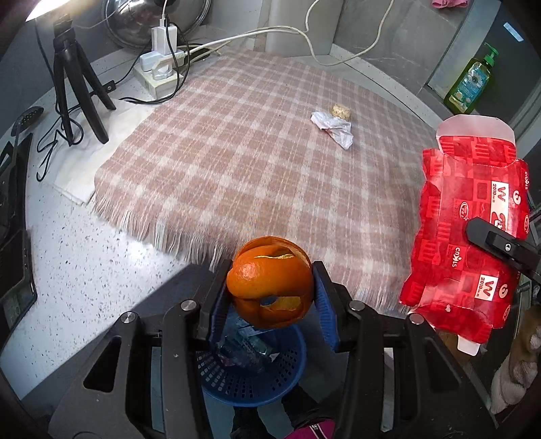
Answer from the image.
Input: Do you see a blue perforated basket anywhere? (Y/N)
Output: Y
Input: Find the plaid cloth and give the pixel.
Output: [254, 162]
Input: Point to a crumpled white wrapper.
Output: [333, 128]
